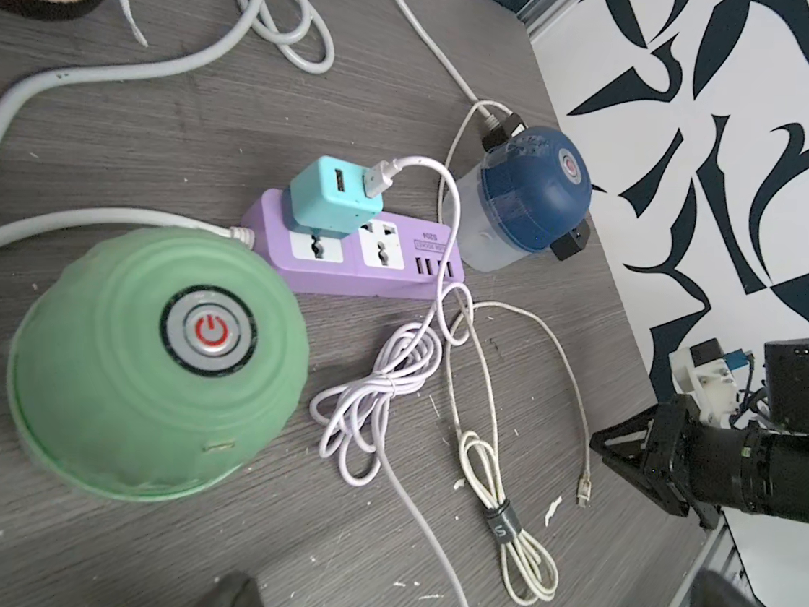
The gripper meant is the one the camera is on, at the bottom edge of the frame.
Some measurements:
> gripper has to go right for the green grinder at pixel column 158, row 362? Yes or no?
No.
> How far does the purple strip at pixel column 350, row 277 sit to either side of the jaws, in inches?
The lateral shift required before the jaws line up with the purple strip at pixel column 350, row 277 is 2.8 inches to the left.
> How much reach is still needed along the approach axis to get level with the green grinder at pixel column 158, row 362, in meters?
Depth-wise, along the approach, the green grinder at pixel column 158, row 362 lies in front of the fingers by 0.060 meters.
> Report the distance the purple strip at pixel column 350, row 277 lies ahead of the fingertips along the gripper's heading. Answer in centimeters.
Looking down the gripper's axis, the fingertips are behind the purple strip at pixel column 350, row 277 by 23.0 centimeters.
